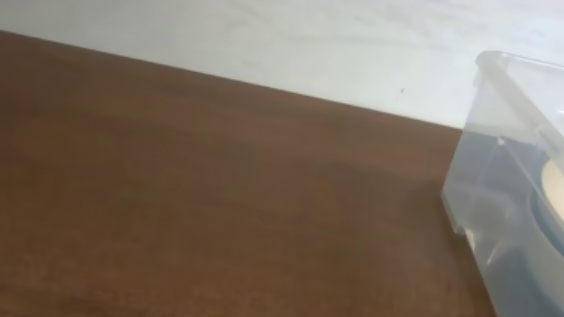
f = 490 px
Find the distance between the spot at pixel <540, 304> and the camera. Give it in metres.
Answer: About 0.298 m
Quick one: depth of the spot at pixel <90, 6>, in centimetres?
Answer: About 58.6 cm
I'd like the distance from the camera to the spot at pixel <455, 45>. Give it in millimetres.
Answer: About 584 mm
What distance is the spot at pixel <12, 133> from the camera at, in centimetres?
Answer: About 41.7 cm
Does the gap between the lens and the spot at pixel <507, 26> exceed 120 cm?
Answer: No
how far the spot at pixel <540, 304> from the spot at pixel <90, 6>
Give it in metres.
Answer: About 0.557 m
